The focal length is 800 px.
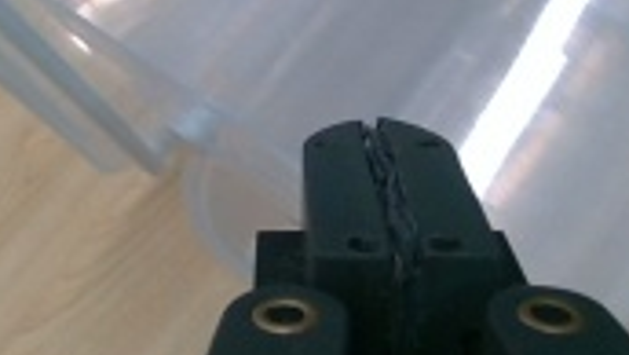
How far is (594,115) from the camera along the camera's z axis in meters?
0.338

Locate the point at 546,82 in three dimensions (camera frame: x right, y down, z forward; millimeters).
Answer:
(100, -41, 344)

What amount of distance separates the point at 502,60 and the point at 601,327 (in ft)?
0.942

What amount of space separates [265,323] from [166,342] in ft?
0.921

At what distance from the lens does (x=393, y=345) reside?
0.084 metres

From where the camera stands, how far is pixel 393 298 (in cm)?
8.4

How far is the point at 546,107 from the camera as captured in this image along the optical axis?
0.340 meters

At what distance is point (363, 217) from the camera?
0.091 m

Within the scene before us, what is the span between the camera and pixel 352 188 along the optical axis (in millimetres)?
98

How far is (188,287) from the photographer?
0.350m

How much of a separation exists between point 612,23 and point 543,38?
0.031 meters

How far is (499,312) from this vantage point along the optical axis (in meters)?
0.075

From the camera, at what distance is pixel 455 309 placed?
0.274 ft

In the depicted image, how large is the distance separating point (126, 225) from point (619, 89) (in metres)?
0.226

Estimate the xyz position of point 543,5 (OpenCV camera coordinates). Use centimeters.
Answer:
(10.1, -7.7, 35.3)

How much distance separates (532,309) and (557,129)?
275mm

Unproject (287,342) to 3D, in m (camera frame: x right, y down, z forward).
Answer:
(-0.002, 0.015, 0.072)

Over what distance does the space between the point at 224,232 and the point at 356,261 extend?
0.277 meters
